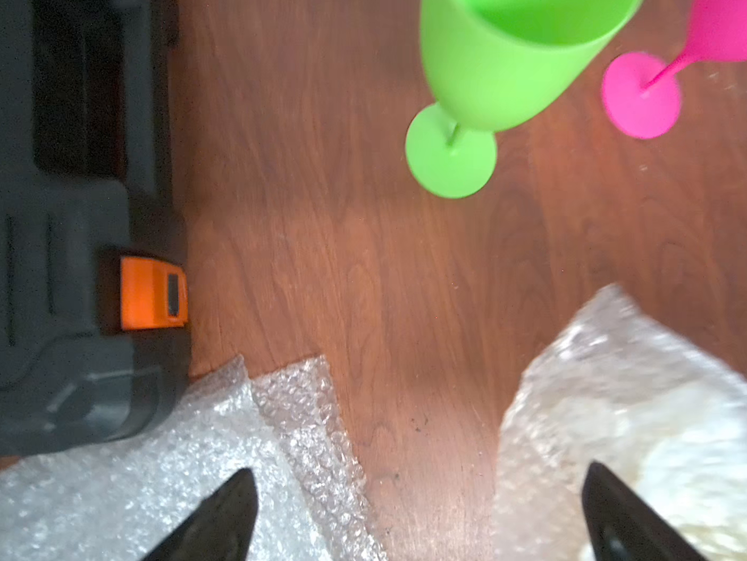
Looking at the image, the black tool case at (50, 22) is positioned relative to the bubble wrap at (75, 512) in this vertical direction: up.
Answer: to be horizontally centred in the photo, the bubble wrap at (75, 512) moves right.
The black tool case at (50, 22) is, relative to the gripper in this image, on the left.
